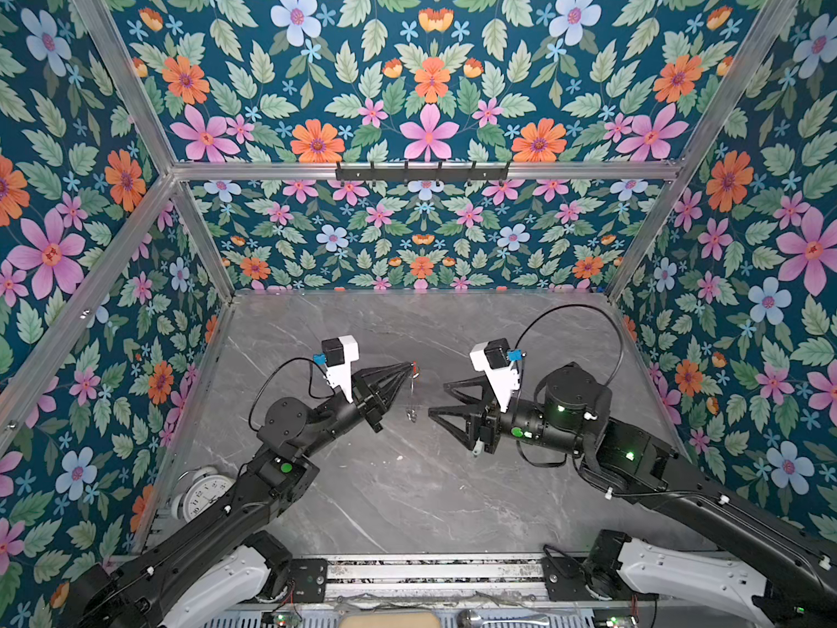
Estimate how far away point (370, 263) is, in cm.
119.3
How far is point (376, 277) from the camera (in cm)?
123.5
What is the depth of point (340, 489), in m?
0.877
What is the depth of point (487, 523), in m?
0.825
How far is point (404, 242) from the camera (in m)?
1.134
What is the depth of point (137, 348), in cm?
86.9
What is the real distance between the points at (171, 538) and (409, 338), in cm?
75.2
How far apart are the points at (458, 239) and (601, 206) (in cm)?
37.3
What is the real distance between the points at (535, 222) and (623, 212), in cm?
22.4
